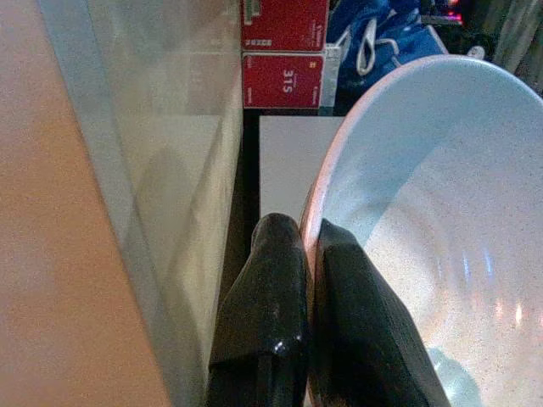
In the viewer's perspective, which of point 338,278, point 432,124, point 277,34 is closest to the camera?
point 338,278

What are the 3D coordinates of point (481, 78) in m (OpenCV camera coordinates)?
(0.072, -0.044, 0.119)

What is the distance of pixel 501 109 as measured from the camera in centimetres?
13.2

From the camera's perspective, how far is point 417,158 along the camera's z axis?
0.479ft

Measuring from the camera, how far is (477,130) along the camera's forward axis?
14.0 cm

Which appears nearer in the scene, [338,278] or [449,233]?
[338,278]

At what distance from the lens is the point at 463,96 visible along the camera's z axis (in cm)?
12.6

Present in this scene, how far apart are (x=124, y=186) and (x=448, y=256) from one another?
14.3cm

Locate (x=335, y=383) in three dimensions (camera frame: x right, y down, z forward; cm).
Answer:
(1.1, 3.3, 6.3)

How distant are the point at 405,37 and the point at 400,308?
781 millimetres

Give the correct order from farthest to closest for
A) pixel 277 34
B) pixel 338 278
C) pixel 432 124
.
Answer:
pixel 277 34
pixel 432 124
pixel 338 278

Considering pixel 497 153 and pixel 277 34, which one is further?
pixel 277 34

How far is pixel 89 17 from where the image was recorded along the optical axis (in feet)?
0.240

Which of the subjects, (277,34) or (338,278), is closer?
(338,278)

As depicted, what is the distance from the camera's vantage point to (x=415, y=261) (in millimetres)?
157

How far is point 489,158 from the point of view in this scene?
148 mm

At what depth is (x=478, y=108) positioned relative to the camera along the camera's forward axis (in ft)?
0.433

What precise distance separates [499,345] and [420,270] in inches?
1.88

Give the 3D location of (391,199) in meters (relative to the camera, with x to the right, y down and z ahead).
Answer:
(0.051, -0.002, 0.152)

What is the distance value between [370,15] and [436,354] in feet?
2.281

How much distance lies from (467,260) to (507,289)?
21 millimetres

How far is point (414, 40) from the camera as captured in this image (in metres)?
0.719
